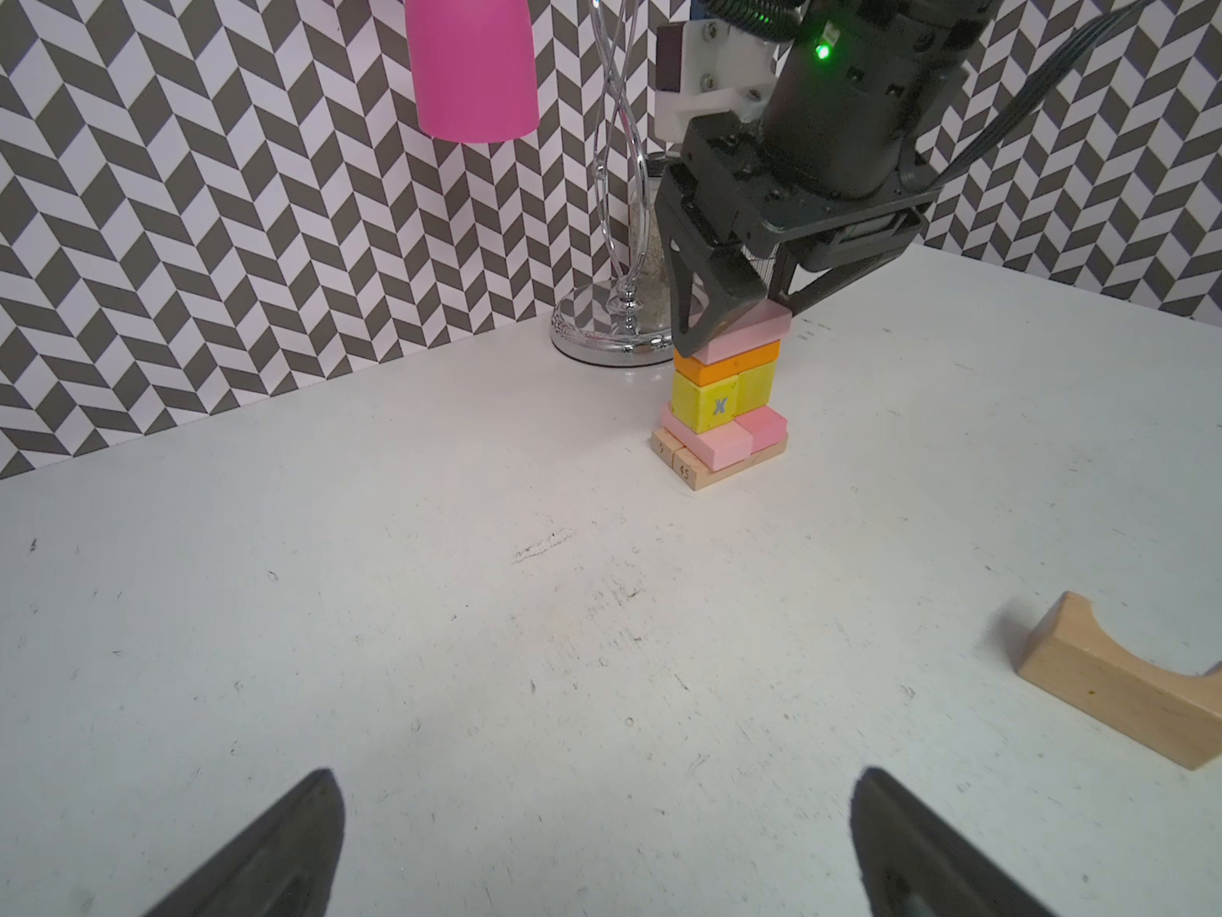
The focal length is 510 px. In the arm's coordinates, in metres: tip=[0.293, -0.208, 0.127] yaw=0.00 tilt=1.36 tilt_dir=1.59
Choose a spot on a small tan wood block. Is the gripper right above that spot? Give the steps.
Small tan wood block: pixel (1190, 714)
Where the gripper would land: below the image
Offset right in the image ≈ 0.217 m
Offset up in the image ≈ 0.057 m
Image right, in the arm's axes = (cos(yaw), sin(yaw)) = (cos(0.00), sin(0.00)) = (1.000, 0.000)
Image up, in the arm's axes = (-sin(yaw), cos(yaw)) = (0.000, 1.000)
Move = offset right · image right + offset up · image up = 0.217 · (1.000, 0.000) + 0.057 · (0.000, 1.000) = (0.217, 0.057) m
Goal = tip + move = (0.293, -0.208) + (0.217, 0.057) = (0.510, -0.151) m
Distance to move = √(0.217² + 0.057²) = 0.224 m
Lined up (within 0.02 m)? 0.224 ≥ 0.02, so no
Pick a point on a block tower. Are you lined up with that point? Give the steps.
Block tower: pixel (722, 431)
Where the gripper would land: below the image
Offset right in the image ≈ 0.083 m
Offset up in the image ≈ 0.237 m
Image right, in the arm's axes = (cos(yaw), sin(yaw)) = (cos(0.00), sin(0.00)) = (1.000, 0.000)
Image up, in the arm's axes = (-sin(yaw), cos(yaw)) = (0.000, 1.000)
Move = offset right · image right + offset up · image up = 0.083 · (1.000, 0.000) + 0.237 · (0.000, 1.000) = (0.083, 0.237) m
Goal = tip + move = (0.293, -0.208) + (0.083, 0.237) = (0.376, 0.029) m
Distance to move = √(0.083² + 0.237²) = 0.251 m
Lined up (within 0.02 m)? 0.251 ≥ 0.02, so no
